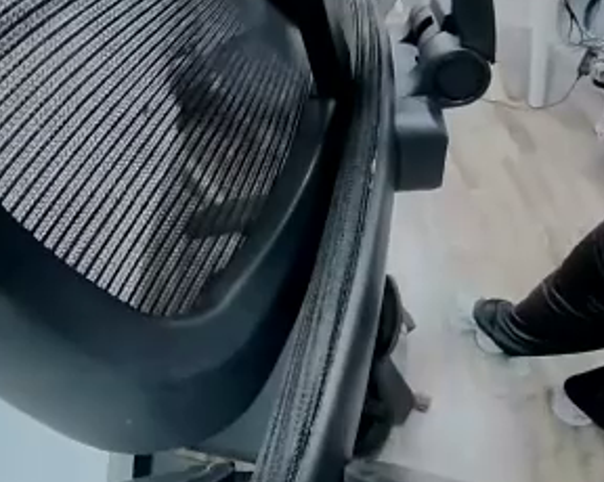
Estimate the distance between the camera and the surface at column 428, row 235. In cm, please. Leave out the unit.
123

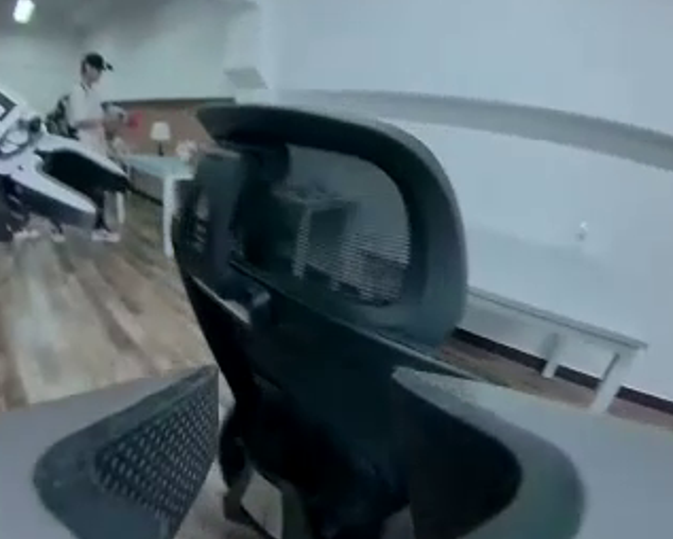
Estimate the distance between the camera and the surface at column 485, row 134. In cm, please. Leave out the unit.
164

